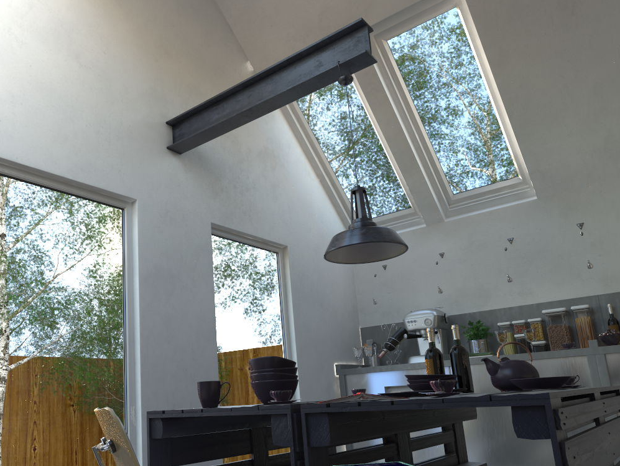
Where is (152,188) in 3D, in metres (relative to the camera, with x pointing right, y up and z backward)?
(-1.06, 0.30, -3.61)

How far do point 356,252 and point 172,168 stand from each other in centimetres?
155

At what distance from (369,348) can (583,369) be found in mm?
1694

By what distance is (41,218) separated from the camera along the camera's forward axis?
9.66 feet

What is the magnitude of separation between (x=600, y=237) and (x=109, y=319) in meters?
3.81

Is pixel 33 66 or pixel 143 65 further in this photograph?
pixel 143 65

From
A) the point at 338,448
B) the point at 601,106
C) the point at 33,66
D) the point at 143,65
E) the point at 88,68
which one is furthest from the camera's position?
the point at 338,448

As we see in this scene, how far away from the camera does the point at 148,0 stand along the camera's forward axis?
405 cm

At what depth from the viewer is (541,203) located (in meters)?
4.91

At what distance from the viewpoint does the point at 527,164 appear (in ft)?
15.7

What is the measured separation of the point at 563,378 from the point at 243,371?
7.81 ft

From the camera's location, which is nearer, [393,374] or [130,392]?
[130,392]

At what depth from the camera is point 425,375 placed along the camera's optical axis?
2.50 metres

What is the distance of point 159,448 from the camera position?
7.29 ft

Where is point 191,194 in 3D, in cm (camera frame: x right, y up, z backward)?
(-86, 28, -393)

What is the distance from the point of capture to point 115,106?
3.51 metres

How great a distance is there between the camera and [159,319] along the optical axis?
337cm

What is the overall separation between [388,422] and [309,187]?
11.5ft

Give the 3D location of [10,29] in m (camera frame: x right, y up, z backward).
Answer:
(-1.67, 1.14, -2.98)

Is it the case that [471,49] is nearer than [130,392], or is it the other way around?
[130,392]

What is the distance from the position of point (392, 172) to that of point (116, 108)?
280cm

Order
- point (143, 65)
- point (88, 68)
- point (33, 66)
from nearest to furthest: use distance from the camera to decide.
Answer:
point (33, 66) < point (88, 68) < point (143, 65)

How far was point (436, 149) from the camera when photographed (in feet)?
16.9
